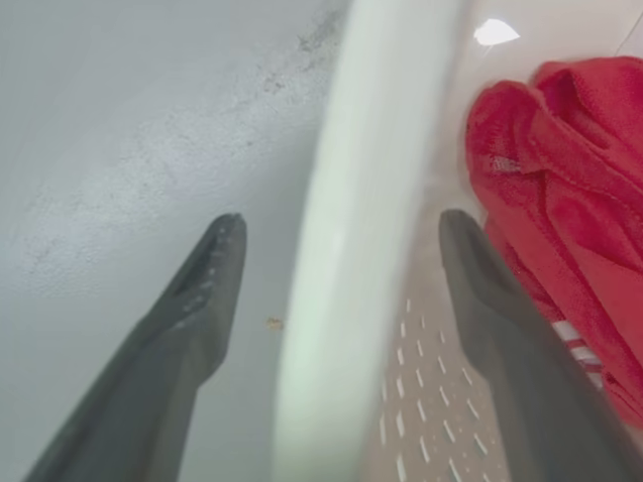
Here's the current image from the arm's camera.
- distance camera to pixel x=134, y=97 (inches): 9.1
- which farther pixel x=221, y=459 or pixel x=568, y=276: pixel x=221, y=459
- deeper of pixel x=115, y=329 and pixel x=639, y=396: pixel x=115, y=329
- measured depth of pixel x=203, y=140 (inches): 9.0
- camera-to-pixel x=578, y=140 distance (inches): 6.9
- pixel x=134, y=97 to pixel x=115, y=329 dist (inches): 4.7
